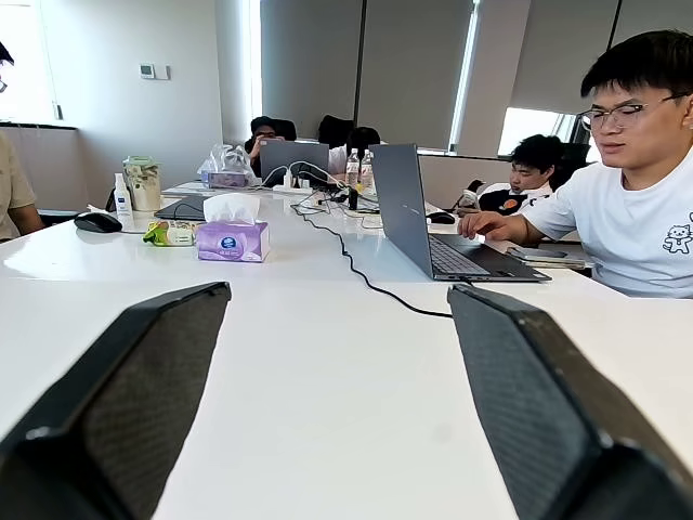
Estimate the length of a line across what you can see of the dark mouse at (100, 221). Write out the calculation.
True size ≈ 9.8 cm
Edges: (74, 221), (119, 221)
Size in pixels = 119 − 74 = 45 px
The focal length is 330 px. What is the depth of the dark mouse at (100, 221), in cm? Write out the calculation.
Distance = focal length × true size / size in pixels = 330 × 9.8 / 45 = 71.9 cm
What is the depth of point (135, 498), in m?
0.06
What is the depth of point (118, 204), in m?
0.84
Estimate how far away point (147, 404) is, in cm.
6.2
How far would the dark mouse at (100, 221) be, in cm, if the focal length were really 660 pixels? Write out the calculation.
Distance = focal length × true size / size in pixels = 660 × 9.8 / 45 = 143.7 cm
